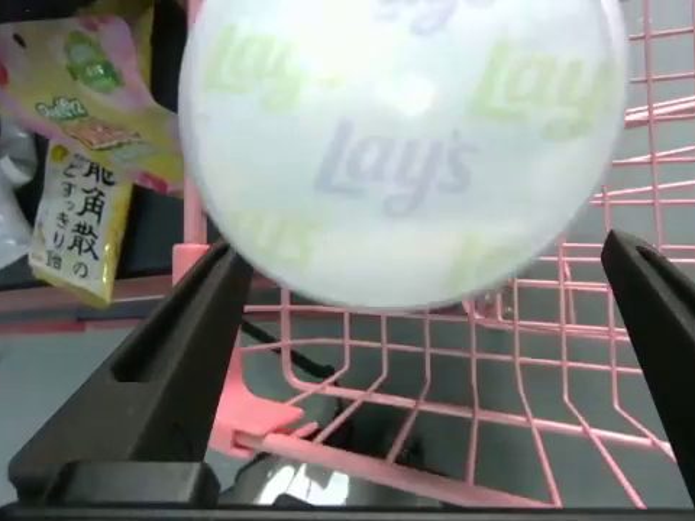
Q: How far does the camera sit from point (x=271, y=492)? Reply in plain English.
A: The distance between the lens and point (x=271, y=492) is 29.9 inches.
Q: Can you tell if point (x=229, y=102) is more than 7 inches away from the camera? Return a boolean.
A: False
Q: I'm checking: point (x=542, y=229) further than 4 inches from the camera? Return a boolean.
A: False
Q: Point (x=49, y=272) is how far from the camera? Reply in plain English.
A: Measured from the camera, point (x=49, y=272) is 20.7 inches away.
Q: Could you check if point (x=668, y=313) is closer to the camera than 2 inches? Return a boolean.
A: False
Q: Depth of point (x=9, y=71) from the viewer? Reply in plain English.
A: The z-distance from the camera to point (x=9, y=71) is 12.6 inches.
Q: i need the depth for point (x=484, y=206)
Reply in plain English.
A: From where the picture was taken, point (x=484, y=206) is about 2.7 inches away.
Q: Quick check: how far is point (x=542, y=229) from point (x=49, y=272)? Reply in plain English.
A: Measured in 3D, the distance from point (x=542, y=229) to point (x=49, y=272) is 22.4 inches.
